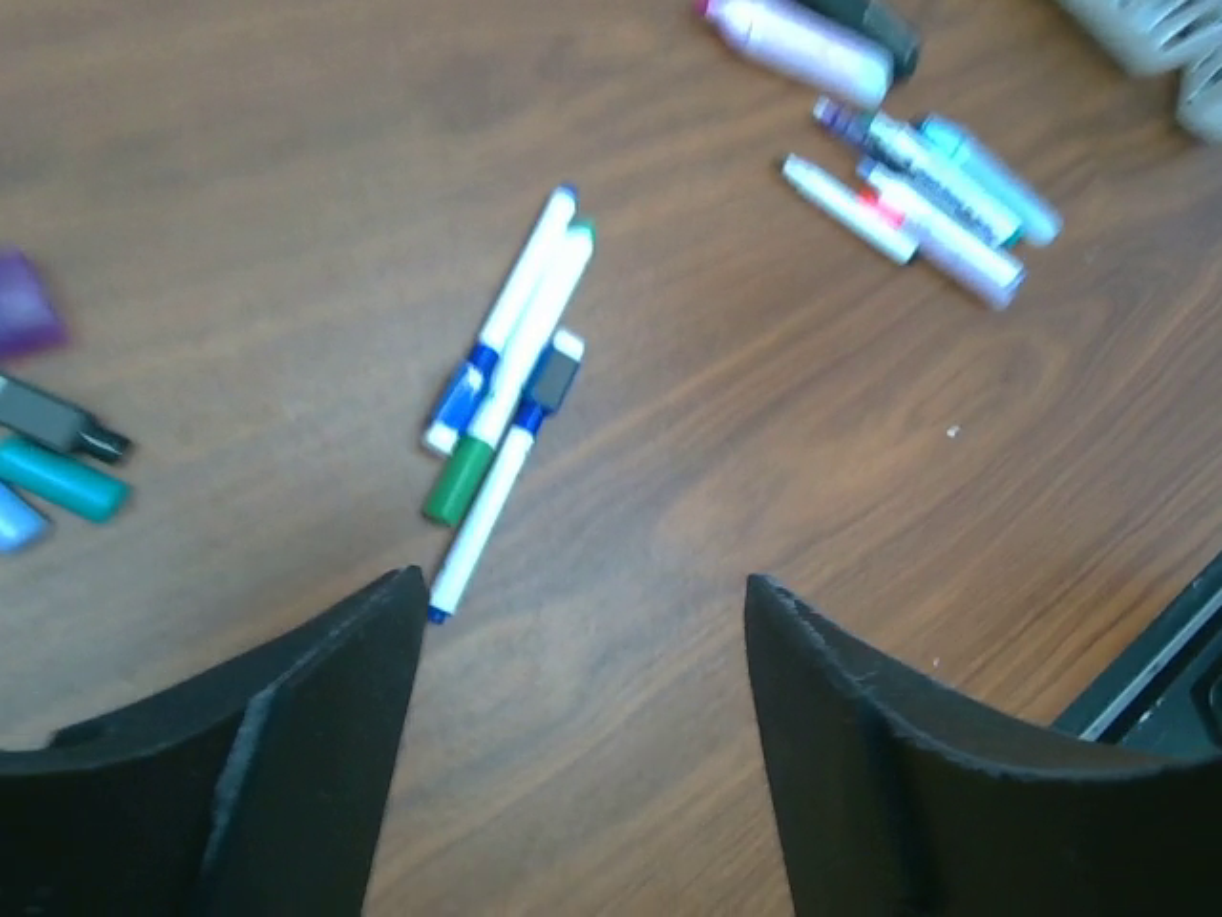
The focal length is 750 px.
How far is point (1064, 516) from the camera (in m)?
0.40
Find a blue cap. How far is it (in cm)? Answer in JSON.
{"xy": [23, 524], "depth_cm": 19.8}
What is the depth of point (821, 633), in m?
0.11
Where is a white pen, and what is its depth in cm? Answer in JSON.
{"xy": [558, 367], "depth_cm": 26.7}
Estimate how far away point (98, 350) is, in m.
0.22
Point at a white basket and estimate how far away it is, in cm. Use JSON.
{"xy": [1156, 37], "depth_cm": 42.5}
